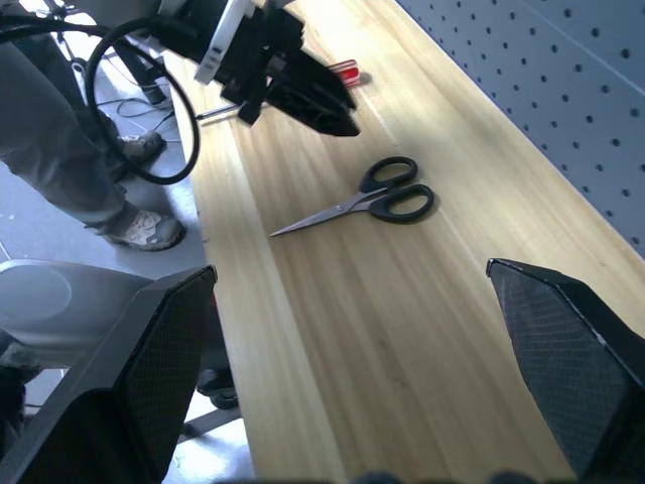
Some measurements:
### The point at (419, 104) — depth?
a) 38 cm
b) 66 cm
a) 38 cm

### Is the point at (535, 397) more than 4.5 cm from where the picture was taken?
a) Yes
b) No
a) Yes

### Please tell me the depth of the point at (382, 438) as seen from the camera.
a) 14 cm
b) 24 cm
b) 24 cm

### Distance of the point at (491, 226) from the lens?
a) 30 cm
b) 59 cm
a) 30 cm

